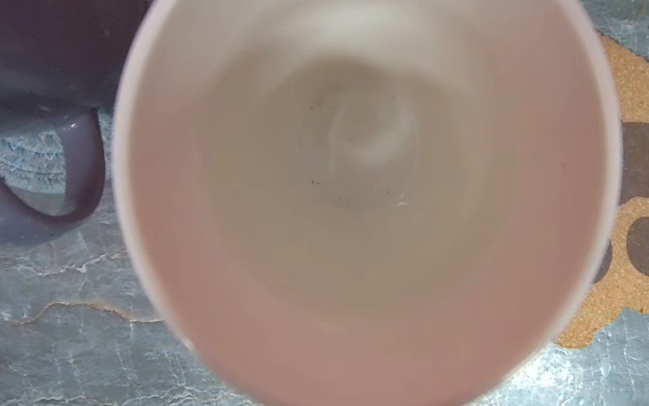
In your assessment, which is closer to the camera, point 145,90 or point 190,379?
point 145,90

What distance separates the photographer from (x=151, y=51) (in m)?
0.064

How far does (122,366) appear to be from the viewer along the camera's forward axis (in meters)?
0.202

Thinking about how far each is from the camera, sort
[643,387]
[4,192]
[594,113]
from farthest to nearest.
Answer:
[643,387] > [4,192] > [594,113]

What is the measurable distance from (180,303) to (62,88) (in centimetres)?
10.2

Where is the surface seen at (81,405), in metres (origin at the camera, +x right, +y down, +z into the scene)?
(-0.108, 0.083, 0.207)

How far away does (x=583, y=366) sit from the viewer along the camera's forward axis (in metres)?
0.183

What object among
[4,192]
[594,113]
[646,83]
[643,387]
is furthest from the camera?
[643,387]

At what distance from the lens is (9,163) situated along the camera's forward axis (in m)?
0.186

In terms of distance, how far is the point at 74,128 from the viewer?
0.497 ft

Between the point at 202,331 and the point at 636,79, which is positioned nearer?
the point at 202,331

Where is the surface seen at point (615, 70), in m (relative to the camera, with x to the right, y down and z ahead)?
(0.125, -0.053, 0.155)

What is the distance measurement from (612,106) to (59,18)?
140 mm

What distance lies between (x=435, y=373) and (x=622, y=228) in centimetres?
14.4

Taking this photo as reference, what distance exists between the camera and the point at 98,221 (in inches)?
7.58

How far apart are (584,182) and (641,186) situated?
0.133 metres

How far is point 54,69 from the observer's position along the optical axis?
126 mm

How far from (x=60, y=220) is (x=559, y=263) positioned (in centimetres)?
12.9

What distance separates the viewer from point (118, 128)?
0.214 feet

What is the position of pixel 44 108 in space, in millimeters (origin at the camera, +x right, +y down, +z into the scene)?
(-90, -30, 136)

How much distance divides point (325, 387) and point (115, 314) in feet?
0.515

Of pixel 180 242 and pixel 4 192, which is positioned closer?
pixel 180 242

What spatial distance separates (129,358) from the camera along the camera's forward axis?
0.661 ft
